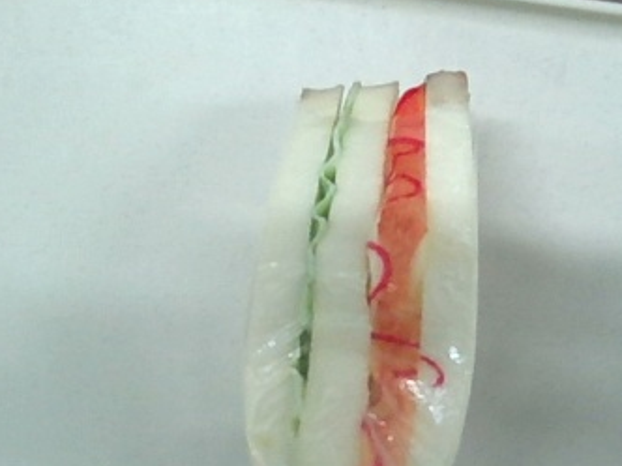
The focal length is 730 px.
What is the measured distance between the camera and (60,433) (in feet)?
0.938

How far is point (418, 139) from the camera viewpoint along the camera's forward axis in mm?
161

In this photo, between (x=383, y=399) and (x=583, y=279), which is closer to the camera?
(x=383, y=399)

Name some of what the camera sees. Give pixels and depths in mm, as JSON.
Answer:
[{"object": "sandwich", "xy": [360, 399], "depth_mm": 128}]

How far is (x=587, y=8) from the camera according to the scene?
229 mm

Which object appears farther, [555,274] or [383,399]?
[555,274]

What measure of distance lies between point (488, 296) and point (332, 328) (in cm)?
13.1

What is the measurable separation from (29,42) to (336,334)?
18.0cm

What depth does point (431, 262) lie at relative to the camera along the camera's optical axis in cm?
13.9

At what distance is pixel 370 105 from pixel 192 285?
0.393 ft

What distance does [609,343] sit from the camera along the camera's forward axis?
24.8 centimetres

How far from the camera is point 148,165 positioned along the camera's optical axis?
0.263 meters

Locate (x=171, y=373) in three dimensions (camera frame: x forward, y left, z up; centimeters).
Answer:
(27.5, 5.2, -5.3)

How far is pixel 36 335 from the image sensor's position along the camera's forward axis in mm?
280

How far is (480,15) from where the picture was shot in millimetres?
238

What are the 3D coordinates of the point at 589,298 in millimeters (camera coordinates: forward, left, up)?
(247, -98, -23)

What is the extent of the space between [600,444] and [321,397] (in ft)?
0.562
